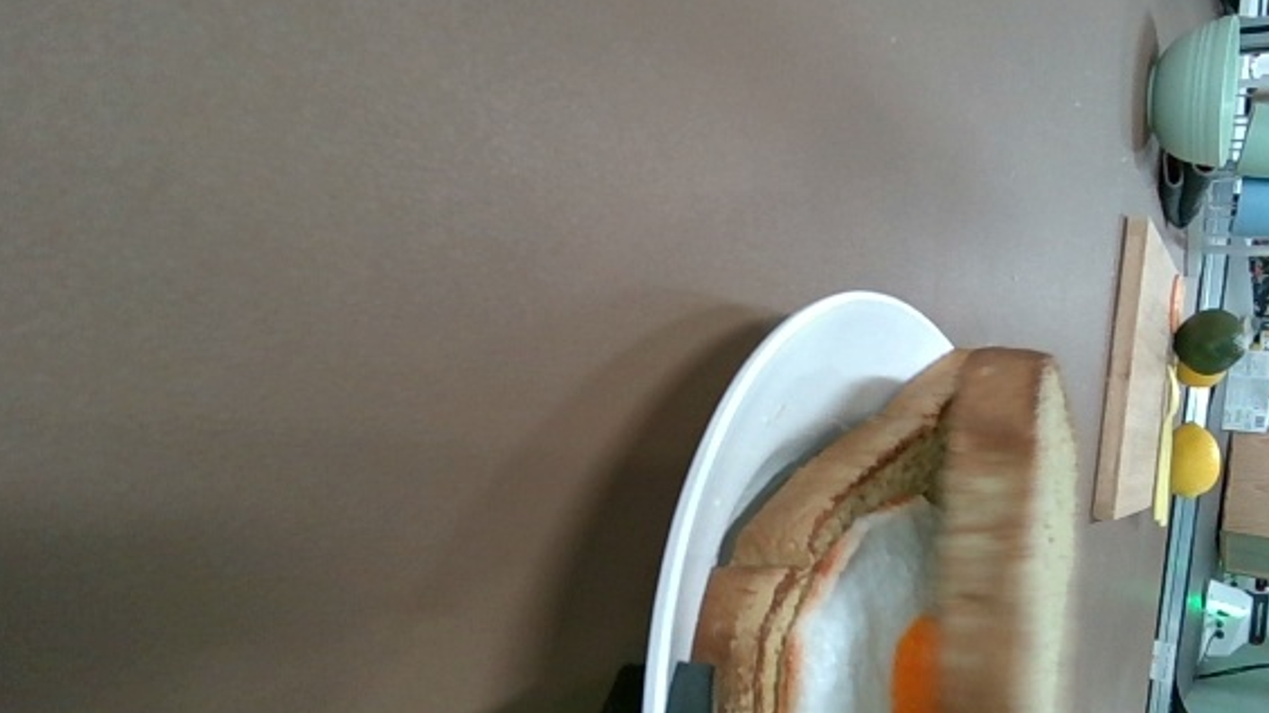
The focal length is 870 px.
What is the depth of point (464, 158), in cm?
13.9
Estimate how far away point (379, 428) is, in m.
0.130
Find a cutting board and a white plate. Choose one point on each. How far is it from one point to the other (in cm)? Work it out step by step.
Cutting board: pixel (1144, 273), depth ≈ 68.1 cm
White plate: pixel (833, 363), depth ≈ 19.9 cm
Offset in the image plane ≈ 32.1 cm
Depth offset = 68.1 − 19.9 = 48.2 cm
Straight-line distance = √(offset in the image plane² + depth offset²) = √(32.1² + 48.2²) = 57.9 cm
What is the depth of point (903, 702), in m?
0.187
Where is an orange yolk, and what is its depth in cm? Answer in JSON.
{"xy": [914, 666], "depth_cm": 18.9}
